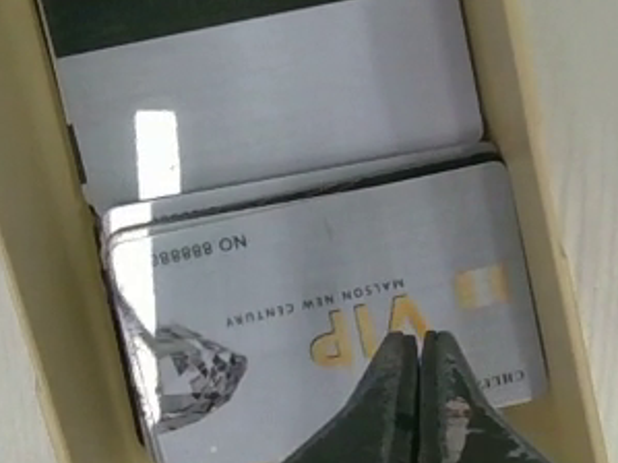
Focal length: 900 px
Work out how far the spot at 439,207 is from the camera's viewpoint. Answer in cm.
19.0 centimetres

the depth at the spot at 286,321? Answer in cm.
19.4 centimetres

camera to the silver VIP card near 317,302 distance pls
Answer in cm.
19.3 centimetres

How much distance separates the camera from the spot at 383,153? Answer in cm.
19.4 centimetres

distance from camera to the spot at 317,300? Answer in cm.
19.3 centimetres

